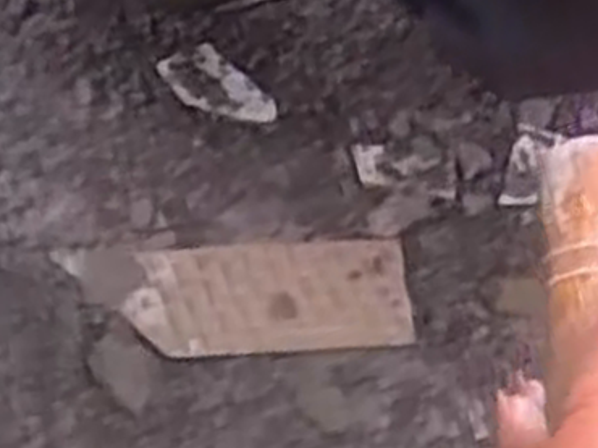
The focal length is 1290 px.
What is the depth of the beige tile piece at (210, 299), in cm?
65.3
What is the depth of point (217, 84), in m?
0.691
